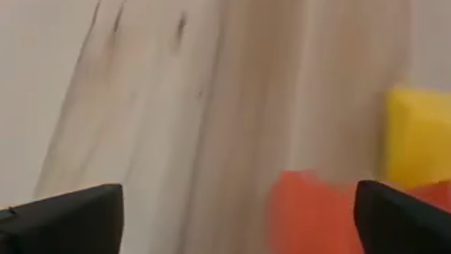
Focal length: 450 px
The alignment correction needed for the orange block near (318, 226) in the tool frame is 0.029 m to the right and 0.026 m down.
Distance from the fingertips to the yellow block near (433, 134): 0.085 m.
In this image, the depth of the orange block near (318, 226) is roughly 0.147 m.
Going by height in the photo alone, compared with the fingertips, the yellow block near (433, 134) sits higher.
